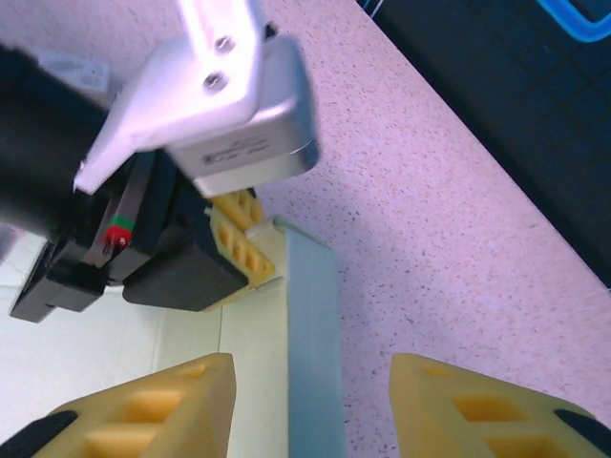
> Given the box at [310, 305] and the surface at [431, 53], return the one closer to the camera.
box at [310, 305]
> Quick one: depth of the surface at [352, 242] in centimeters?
34.1
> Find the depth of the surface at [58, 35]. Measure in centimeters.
31.4
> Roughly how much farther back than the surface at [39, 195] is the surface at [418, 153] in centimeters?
31.4
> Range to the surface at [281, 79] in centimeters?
10.0
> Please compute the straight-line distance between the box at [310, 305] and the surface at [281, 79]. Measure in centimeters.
9.4
